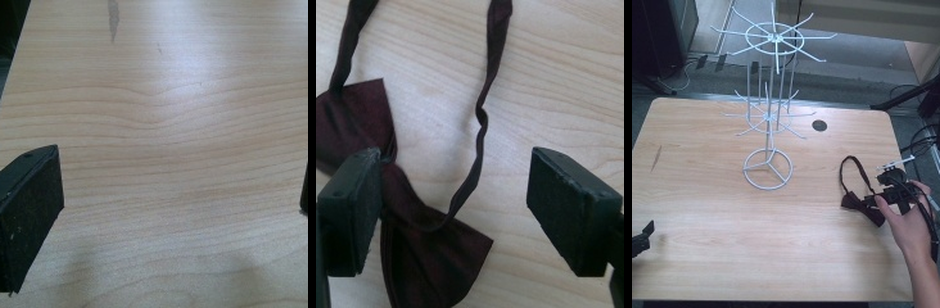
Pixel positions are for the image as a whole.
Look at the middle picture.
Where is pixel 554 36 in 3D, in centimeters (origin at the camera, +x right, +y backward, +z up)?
(4.8, -16.8, 6.8)

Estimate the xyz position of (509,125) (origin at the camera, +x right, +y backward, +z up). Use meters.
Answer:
(0.021, -0.158, 0.016)

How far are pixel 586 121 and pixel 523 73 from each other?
0.045 m

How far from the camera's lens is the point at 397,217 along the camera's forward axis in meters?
0.135

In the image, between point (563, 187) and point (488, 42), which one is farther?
point (488, 42)

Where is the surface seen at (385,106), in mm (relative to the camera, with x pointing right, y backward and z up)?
(-45, -144, 25)

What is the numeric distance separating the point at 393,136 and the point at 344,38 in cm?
6.1

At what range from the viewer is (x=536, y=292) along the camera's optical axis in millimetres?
153

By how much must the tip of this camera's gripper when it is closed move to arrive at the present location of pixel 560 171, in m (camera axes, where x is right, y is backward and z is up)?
(0.033, 0.024, 0.003)

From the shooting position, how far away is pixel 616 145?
0.169 metres

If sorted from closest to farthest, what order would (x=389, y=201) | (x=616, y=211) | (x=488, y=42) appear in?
1. (x=616, y=211)
2. (x=389, y=201)
3. (x=488, y=42)

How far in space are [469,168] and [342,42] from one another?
0.098 meters

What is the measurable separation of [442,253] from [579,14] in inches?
6.16

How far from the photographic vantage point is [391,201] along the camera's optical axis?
0.134 m

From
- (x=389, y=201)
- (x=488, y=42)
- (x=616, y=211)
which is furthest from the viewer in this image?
(x=488, y=42)

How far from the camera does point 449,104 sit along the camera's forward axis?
15.3cm

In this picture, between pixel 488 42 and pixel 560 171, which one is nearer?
pixel 560 171

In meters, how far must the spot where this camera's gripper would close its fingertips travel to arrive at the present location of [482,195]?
0.044

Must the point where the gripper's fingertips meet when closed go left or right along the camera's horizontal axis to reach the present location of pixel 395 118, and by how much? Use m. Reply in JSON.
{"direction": "left", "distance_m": 0.035}

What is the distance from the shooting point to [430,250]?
13.7cm

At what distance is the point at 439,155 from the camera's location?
5.89 inches

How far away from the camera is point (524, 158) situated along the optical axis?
6.23 inches

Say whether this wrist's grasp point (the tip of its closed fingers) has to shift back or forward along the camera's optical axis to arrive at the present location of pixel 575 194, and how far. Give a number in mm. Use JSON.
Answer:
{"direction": "back", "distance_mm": 34}

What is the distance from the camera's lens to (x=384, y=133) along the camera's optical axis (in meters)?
0.143

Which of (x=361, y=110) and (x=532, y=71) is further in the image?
(x=532, y=71)

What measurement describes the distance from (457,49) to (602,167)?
0.105 meters

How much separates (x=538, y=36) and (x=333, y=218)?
0.150 metres
